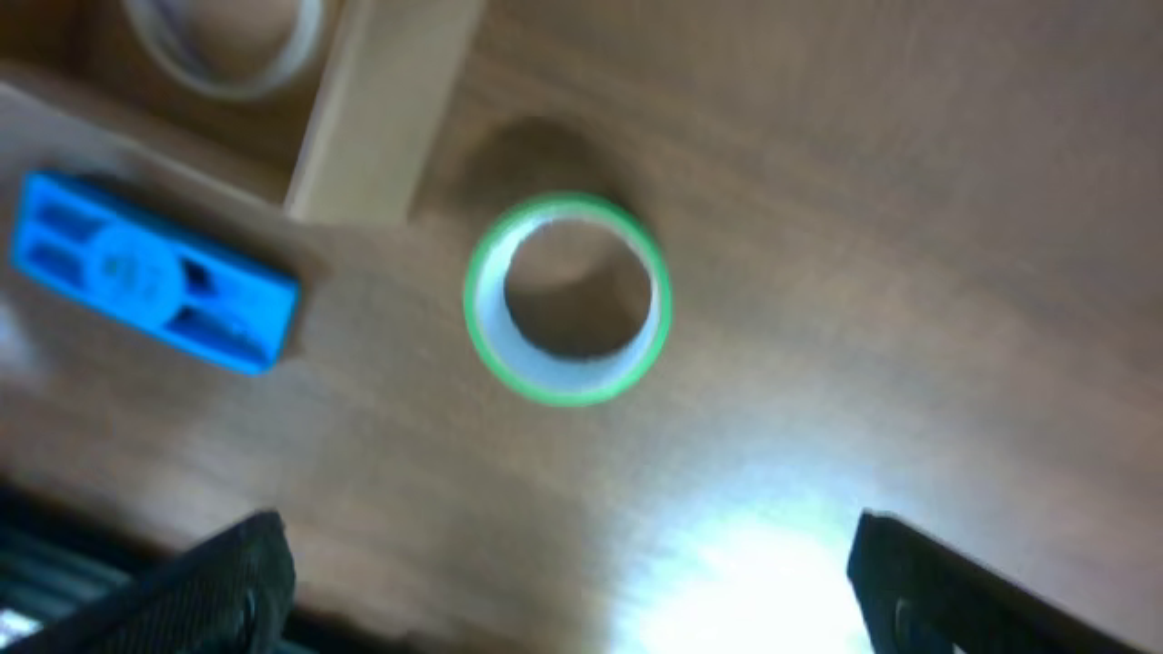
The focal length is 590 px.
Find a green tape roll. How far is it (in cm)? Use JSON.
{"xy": [555, 380], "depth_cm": 28.6}
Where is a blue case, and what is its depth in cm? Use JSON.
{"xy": [99, 247], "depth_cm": 29.8}
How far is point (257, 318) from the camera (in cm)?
31.5
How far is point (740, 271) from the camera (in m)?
0.30
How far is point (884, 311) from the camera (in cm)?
29.7
